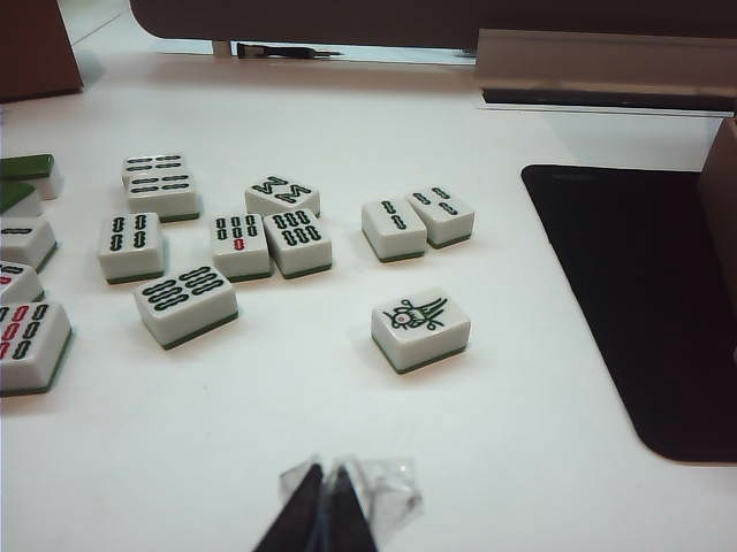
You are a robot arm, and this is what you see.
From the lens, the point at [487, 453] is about 23.3 cm away.
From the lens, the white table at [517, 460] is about 23.1 cm away.
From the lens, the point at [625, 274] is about 33.8 cm away.
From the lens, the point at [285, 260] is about 31.5 cm away.
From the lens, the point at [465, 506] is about 21.3 cm away.
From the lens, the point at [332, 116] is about 53.4 cm away.
